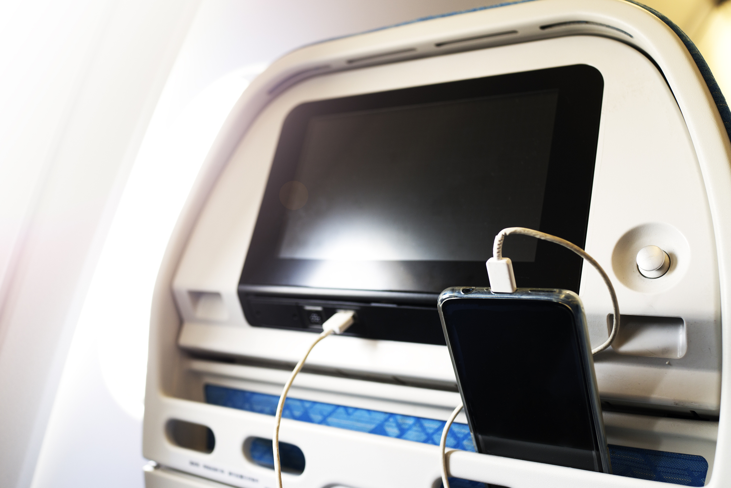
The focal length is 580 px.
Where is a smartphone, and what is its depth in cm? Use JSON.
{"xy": [526, 374], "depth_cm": 29.8}
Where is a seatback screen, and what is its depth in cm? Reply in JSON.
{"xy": [420, 199], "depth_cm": 39.5}
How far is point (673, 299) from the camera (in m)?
0.30
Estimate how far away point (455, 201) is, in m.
0.38
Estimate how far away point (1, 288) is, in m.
0.52
